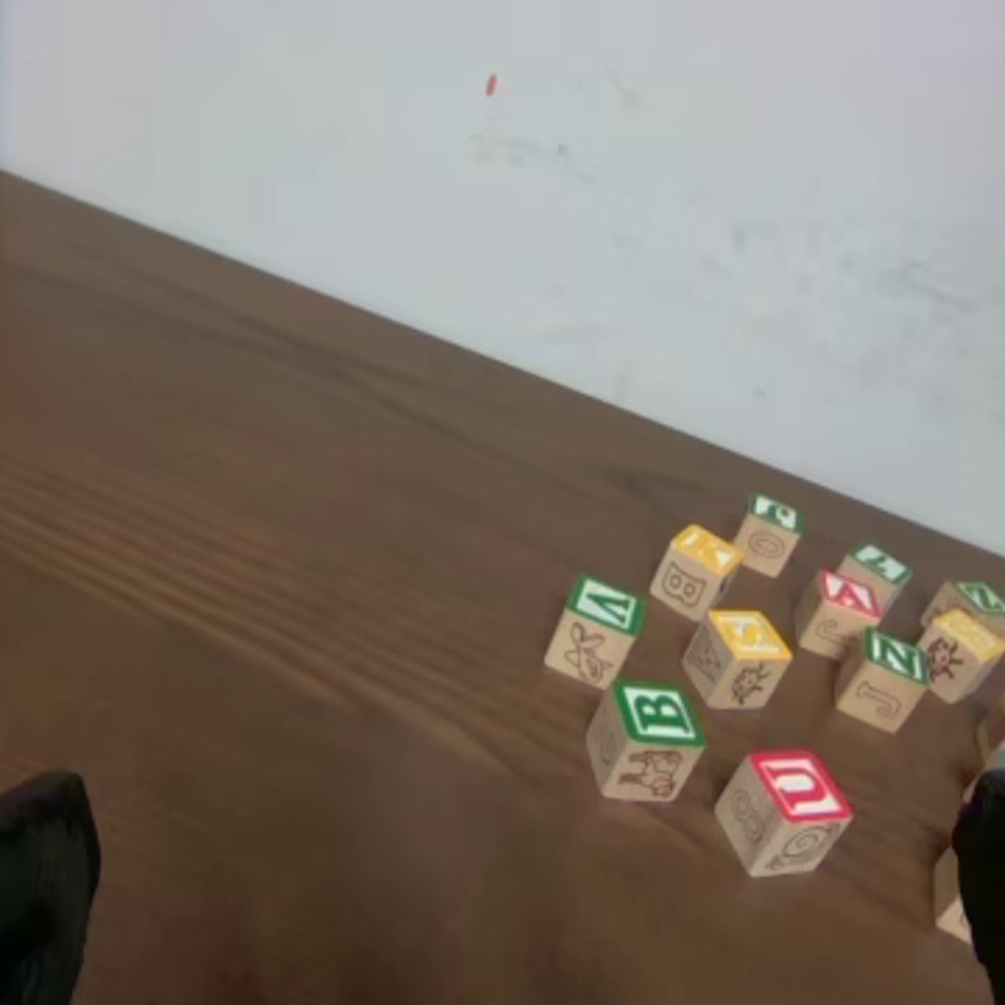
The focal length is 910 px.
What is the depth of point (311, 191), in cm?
61.4
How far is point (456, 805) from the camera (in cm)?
30.3
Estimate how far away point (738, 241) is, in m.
0.563
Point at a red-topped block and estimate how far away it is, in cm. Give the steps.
Location: (785, 810)
Opposite edges: (745, 761), (817, 864)
Span in pixels = sqrt((817 - 745)**2 + (864 - 761)**2) = 126 px
Physical span ~ 4.4 cm
Distance from the camera = focal length * physical span / span in pixels = 910 * 4.4 / 126 = 31.8 cm
